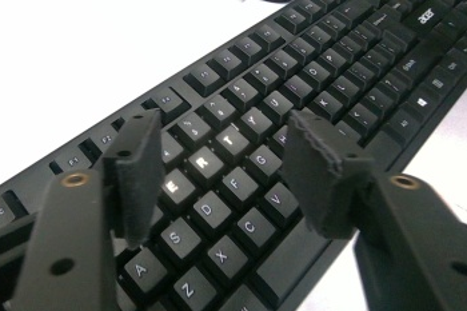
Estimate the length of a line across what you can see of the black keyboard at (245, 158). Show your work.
Physical span ≈ 13.0 cm
Endpoints: (188, 67), (320, 277)
Apparent span = √((320 - 188)² + (277 - 67)²) = 248 px
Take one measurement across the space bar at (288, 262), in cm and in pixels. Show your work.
Physical span ≈ 1.5 cm
Endpoints: (275, 251), (302, 274)
Apparent span = √((302 - 275)² + (274 - 251)²) = 35 px
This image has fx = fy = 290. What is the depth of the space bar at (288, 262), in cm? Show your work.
Distance from the camera = focal length · physical span / apparent span = 290 · 1.5 / 35 = 12.4 cm
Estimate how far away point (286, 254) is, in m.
0.127
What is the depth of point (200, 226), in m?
0.131
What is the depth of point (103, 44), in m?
0.198
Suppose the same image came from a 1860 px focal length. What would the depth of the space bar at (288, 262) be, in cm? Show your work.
Distance from the camera = focal length · physical span / apparent span = 1860 · 1.5 / 35 = 79.7 cm
